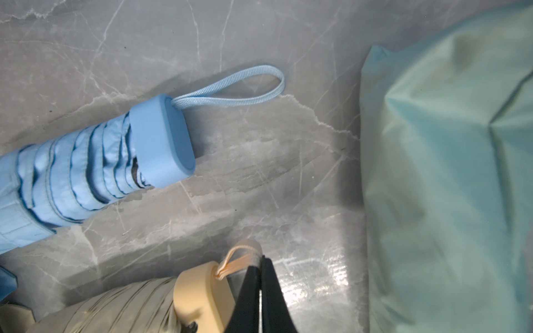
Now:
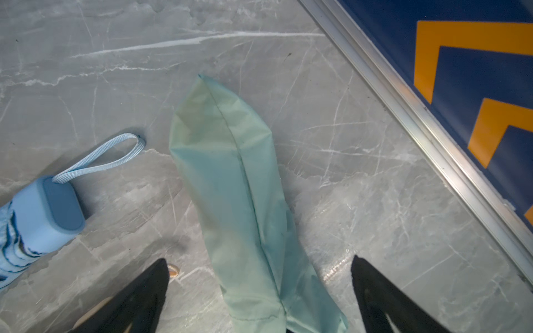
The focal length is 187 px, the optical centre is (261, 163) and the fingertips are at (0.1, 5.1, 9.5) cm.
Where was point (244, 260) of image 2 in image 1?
[483, 299]
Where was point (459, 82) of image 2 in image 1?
out of view
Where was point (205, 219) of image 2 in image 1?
[401, 209]
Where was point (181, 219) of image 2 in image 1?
[308, 195]
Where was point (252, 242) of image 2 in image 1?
[504, 273]
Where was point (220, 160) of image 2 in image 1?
[459, 135]
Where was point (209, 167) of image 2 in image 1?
[444, 141]
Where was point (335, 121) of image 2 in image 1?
out of view
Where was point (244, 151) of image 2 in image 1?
[505, 132]
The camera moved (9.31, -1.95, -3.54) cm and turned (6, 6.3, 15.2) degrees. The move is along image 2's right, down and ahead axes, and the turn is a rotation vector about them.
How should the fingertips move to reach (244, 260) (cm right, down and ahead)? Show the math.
In image 1: (483, 299)
Lens distortion: small
Without the rotation = (483, 299) rotated by (-6, -6.3, -15.2) degrees = (478, 253)
Disparity in x = 478 - 244 = 234 px
Pixels from centre = 478 - 261 = 217 px
Depth = (focal length · move right - pixels from centre · move ahead) / disparity = (187 · 9.31 - 217 · (-3.54)) / 234 = (1740.97 - (-768.18)) / 234 = 2509.15 / 234 = 10.7 cm
Right of the camera ≈ -0.9 cm
Down from the camera ≈ 5.2 cm
From the fingertips = (right, down, depth) - fingertips = (-0.9, 5.2, 10.7) - (0.1, 5.1, 9.5) = (-1.0, 0.1, 1.2) cm
Would closing now pinch that exact spot? maybe
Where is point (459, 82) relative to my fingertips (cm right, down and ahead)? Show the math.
In image 1: out of view, so can't triangulate
Depth ≈ 15.1 cm
Right of the camera ≈ 16.1 cm
Down from the camera ≈ -6.1 cm
From the fingertips = (right, down, depth) - fingertips = (16.1, -6.1, 15.1) - (0.1, 5.1, 9.5) = (16.0, -11.2, 5.6) cm
Would closing now pinch that exact spot? no
